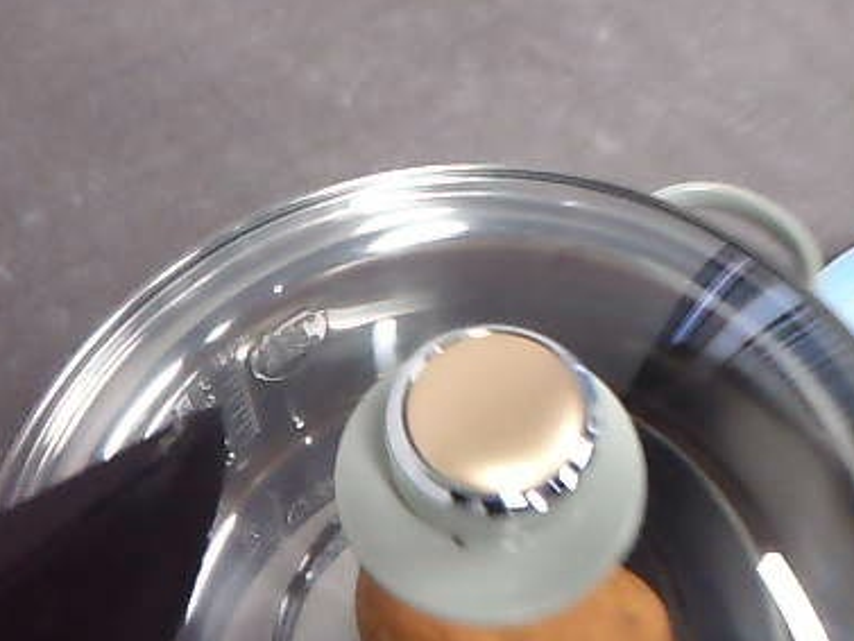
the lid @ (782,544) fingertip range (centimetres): 20.2
